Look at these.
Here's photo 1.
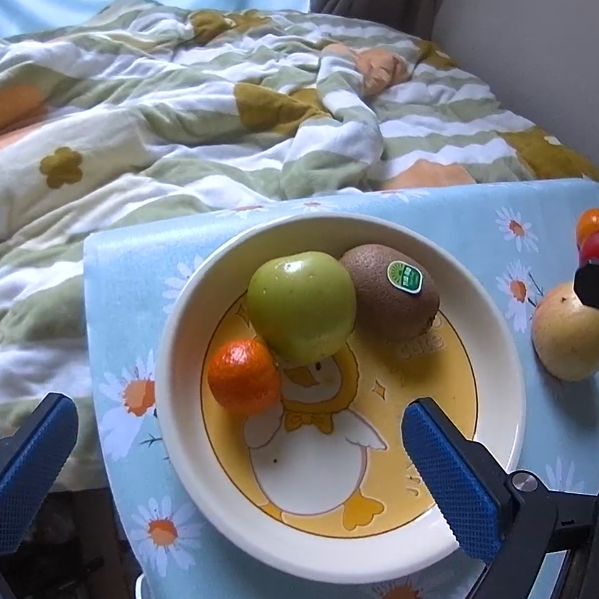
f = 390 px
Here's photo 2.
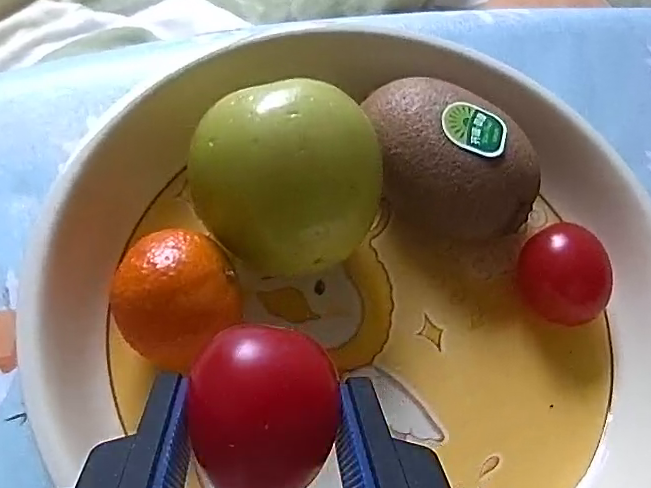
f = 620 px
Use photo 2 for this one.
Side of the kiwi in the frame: right.
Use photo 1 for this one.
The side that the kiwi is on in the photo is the right.
